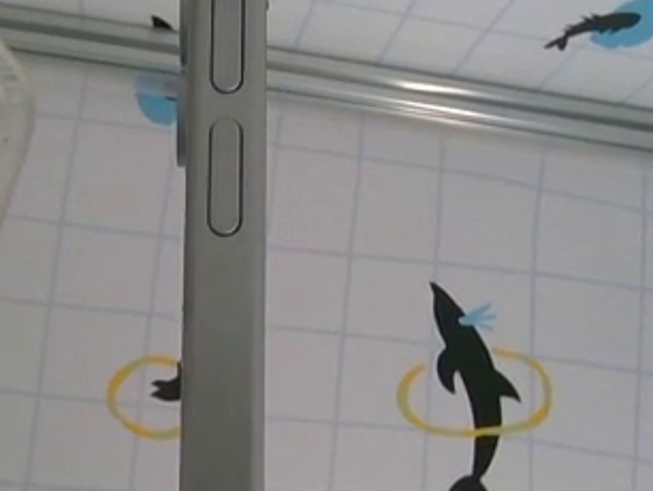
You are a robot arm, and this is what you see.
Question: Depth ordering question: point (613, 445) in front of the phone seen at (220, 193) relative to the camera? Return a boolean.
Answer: false

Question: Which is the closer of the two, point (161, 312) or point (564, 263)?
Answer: point (161, 312)

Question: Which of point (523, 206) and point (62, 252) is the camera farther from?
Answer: point (523, 206)

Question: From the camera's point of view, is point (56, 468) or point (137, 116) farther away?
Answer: point (137, 116)

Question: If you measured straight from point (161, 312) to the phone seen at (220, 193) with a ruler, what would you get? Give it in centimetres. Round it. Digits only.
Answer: 61

